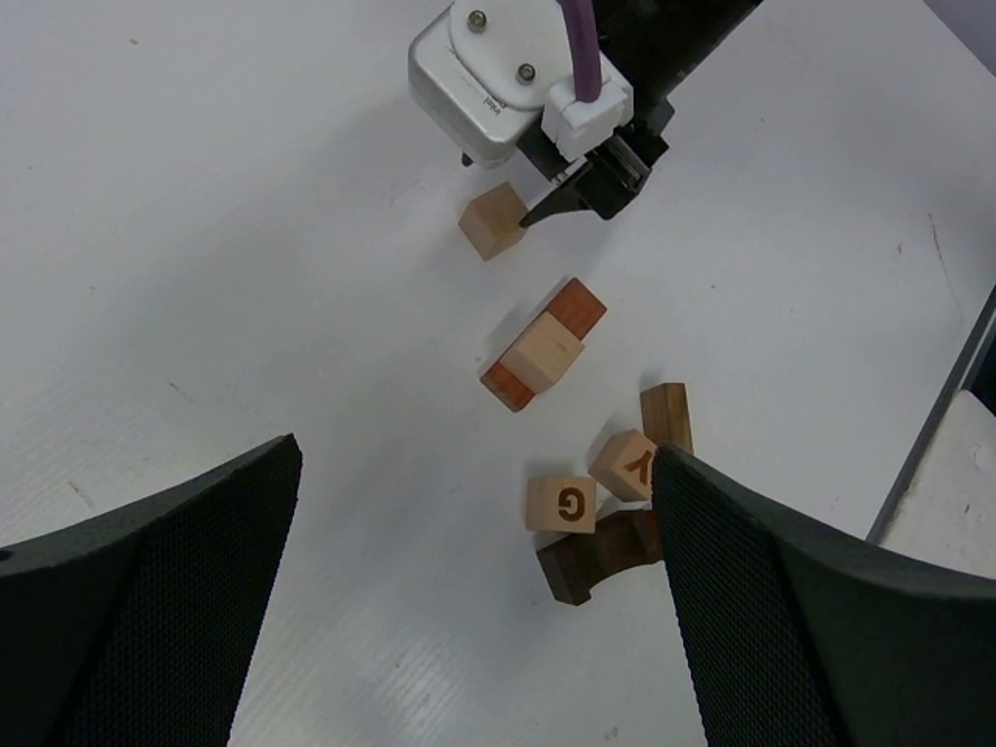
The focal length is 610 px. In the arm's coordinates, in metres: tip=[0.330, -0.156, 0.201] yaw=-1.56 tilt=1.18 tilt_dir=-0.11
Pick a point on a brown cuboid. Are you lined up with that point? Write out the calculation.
Brown cuboid: at (666, 416)
Spot straight below the gripper: (387, 504)
Error right in the picture ≈ 0.159 m
Error up in the picture ≈ 0.054 m
Picture right, in the arm's axes = (cos(yaw), sin(yaw)) = (cos(-1.56), sin(-1.56)) = (0.011, -1.000)
Picture up, in the arm's axes = (-sin(yaw), cos(yaw)) = (1.000, 0.011)
Move = error right * picture right + error up * picture up = 0.159 * (0.011, -1.000) + 0.054 * (1.000, 0.011) = (0.056, -0.158) m
Goal = tip + move = (0.330, -0.156) + (0.056, -0.158) = (0.386, -0.314) m
Length of the move = sqrt(0.056^2 + (-0.158)^2) = 0.168 m
Lined up (within 0.02 m)? 0.168 >= 0.02, so no
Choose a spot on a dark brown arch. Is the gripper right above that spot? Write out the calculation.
Dark brown arch: at (599, 557)
Spot straight below the gripper: (387, 504)
Error right in the picture ≈ 0.119 m
Error up in the picture ≈ -0.027 m
Picture right, in the arm's axes = (cos(yaw), sin(yaw)) = (cos(-1.56), sin(-1.56)) = (0.011, -1.000)
Picture up, in the arm's axes = (-sin(yaw), cos(yaw)) = (1.000, 0.011)
Move = error right * picture right + error up * picture up = 0.119 * (0.011, -1.000) + (-0.027) * (1.000, 0.011) = (-0.026, -0.119) m
Goal = tip + move = (0.330, -0.156) + (-0.026, -0.119) = (0.304, -0.275) m
Length of the move = sqrt((-0.026)^2 + (-0.119)^2) = 0.122 m
Lined up (within 0.02 m)? 0.122 >= 0.02, so no
